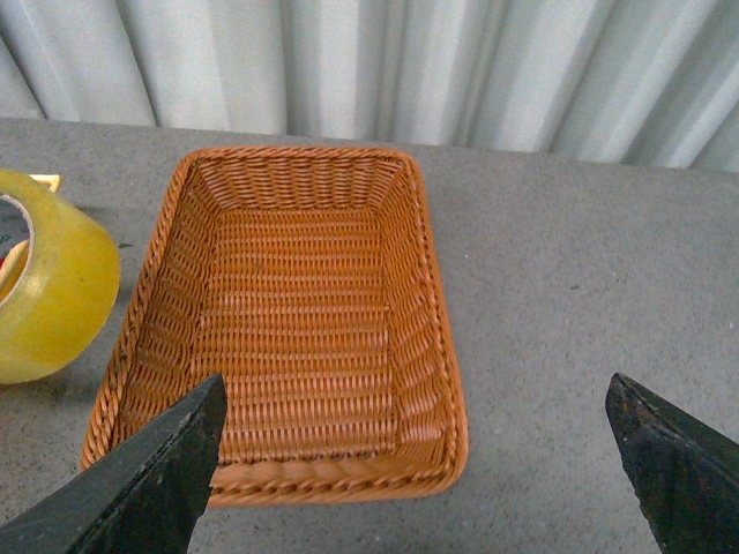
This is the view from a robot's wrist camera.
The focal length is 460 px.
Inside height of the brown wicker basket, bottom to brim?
2.2 inches
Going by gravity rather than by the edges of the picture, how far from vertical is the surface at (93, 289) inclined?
16°
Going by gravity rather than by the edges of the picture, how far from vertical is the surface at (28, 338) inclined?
9°
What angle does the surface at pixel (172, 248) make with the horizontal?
68°
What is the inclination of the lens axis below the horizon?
50°
